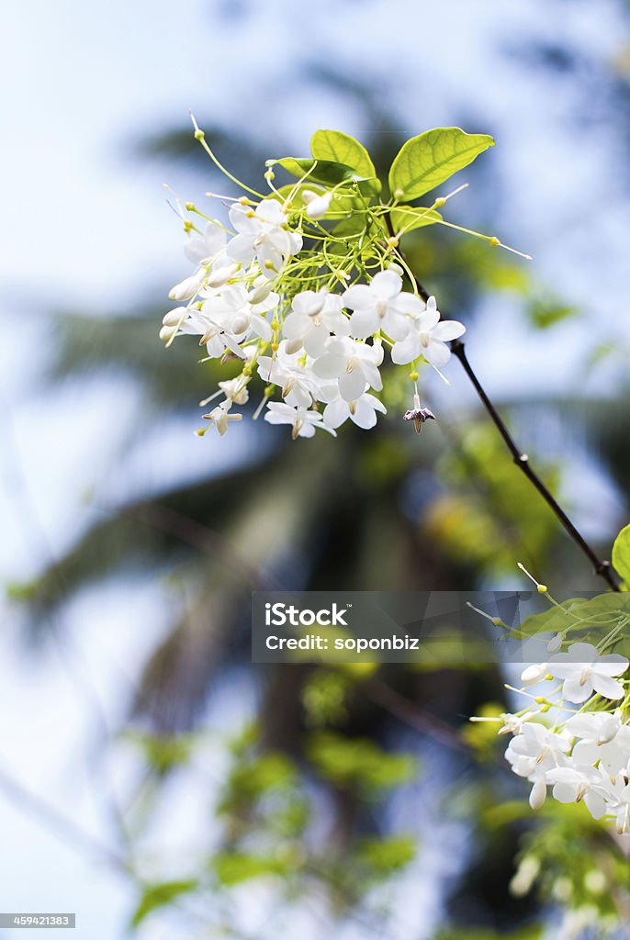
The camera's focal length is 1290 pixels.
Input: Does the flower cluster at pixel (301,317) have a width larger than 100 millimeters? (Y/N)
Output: N.
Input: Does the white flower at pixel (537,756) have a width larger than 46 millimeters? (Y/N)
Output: N.
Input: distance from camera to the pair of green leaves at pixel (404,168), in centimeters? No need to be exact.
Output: 31 centimeters.
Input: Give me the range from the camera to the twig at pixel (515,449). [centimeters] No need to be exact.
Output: 31 centimeters.
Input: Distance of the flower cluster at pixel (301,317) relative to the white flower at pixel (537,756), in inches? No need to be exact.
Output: 5 inches.
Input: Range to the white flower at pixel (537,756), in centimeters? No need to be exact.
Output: 30 centimeters.
